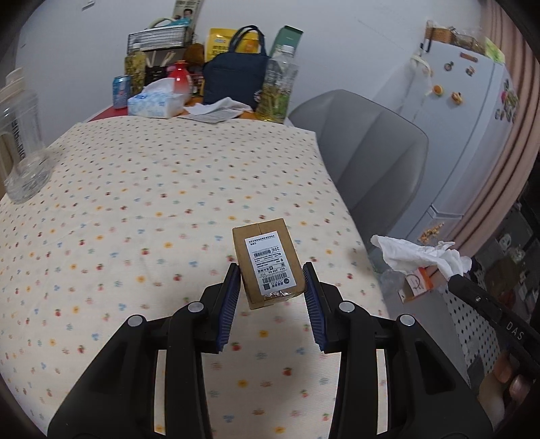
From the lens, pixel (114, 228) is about 0.188 metres away.
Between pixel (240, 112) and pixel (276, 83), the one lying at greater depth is pixel (240, 112).
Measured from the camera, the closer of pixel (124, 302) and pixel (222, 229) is pixel (124, 302).
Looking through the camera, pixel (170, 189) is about 0.254 metres away.
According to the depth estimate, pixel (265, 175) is 0.327 metres from the camera.
